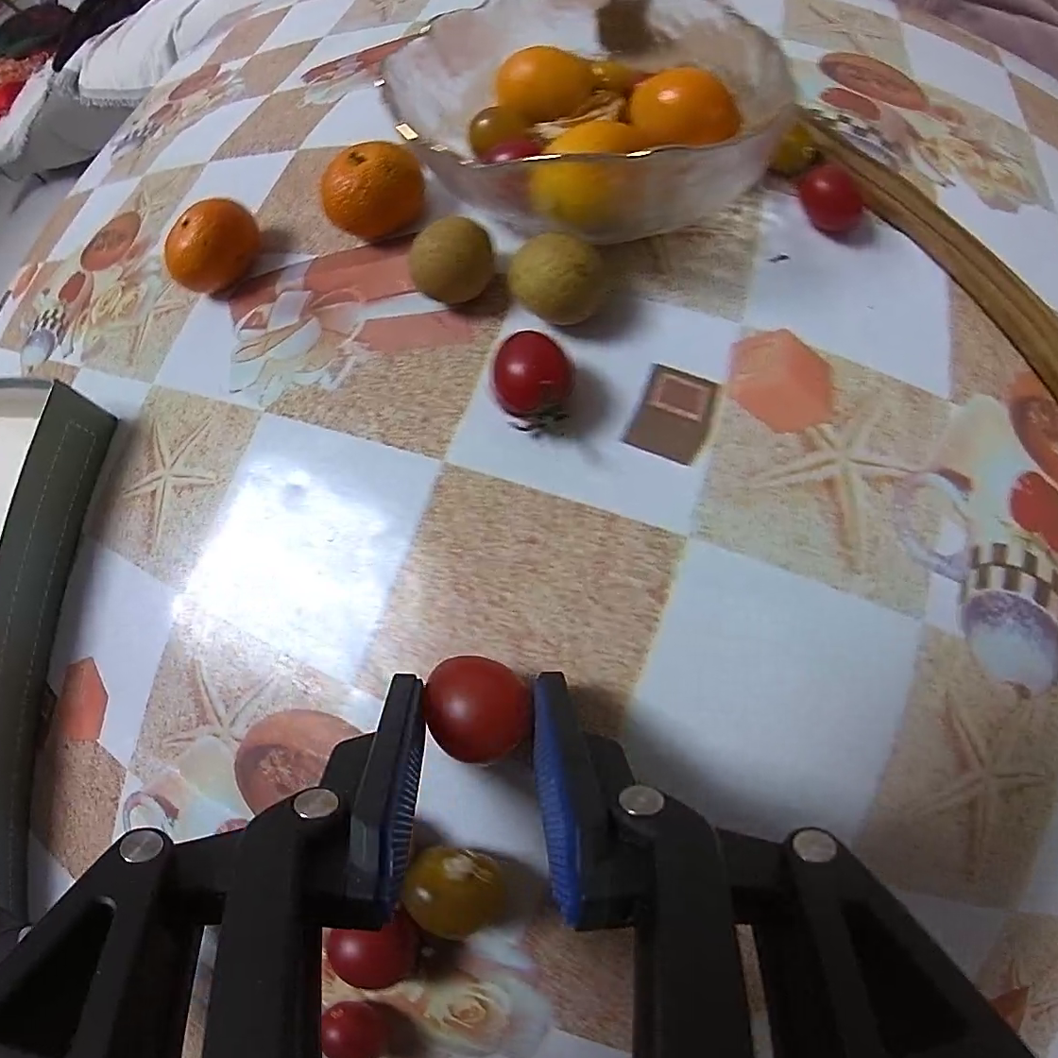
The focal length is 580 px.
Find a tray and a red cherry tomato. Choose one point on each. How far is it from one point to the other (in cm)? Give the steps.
Tray: pixel (17, 621), depth ≈ 16.4 cm
Red cherry tomato: pixel (477, 708), depth ≈ 11.2 cm
Gap across the image ≈ 16.9 cm
Depth gap = 16.4 - 11.2 = 5.2 cm
Straight-line distance = sqrt(gap across the image^2 + depth gap^2) = sqrt(16.9^2 + 5.2^2) = 17.7 cm
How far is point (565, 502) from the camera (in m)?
0.14
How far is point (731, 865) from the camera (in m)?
0.07
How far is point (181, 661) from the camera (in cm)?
16.1
